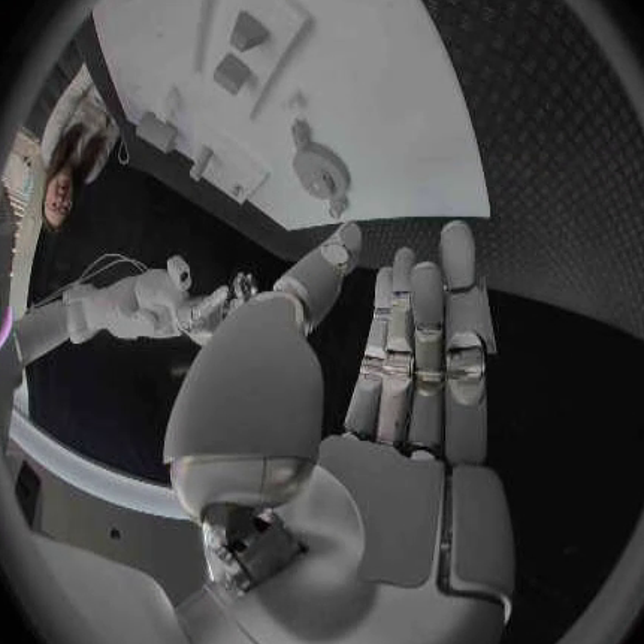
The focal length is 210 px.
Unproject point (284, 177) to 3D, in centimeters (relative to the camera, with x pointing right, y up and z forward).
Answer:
(-4.9, 14.8, 23.1)

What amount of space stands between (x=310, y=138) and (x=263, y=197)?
0.182 meters

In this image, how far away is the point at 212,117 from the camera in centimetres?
16.0

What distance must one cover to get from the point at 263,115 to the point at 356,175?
0.100 metres

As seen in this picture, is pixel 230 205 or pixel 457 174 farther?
pixel 230 205

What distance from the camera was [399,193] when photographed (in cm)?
16.8

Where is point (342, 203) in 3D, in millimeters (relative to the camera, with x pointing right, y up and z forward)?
(23, 108, 213)

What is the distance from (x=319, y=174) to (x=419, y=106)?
0.106 m

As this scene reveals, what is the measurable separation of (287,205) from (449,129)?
0.262 meters

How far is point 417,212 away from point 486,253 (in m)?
0.087

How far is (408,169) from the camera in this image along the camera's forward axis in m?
0.138

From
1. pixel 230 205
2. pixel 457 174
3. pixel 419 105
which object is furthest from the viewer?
pixel 230 205

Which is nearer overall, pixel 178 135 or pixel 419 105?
pixel 419 105

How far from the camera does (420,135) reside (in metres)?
0.105

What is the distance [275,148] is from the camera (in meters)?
0.184

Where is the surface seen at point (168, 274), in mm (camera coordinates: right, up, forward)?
(-292, 71, 316)

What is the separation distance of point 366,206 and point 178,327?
358 mm

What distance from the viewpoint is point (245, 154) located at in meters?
0.208

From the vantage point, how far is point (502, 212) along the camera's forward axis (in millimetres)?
116

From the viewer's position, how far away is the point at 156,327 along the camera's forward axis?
0.308 m

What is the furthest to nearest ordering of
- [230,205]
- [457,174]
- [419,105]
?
1. [230,205]
2. [457,174]
3. [419,105]

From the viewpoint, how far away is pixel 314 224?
0.332 metres

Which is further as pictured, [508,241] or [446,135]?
[508,241]
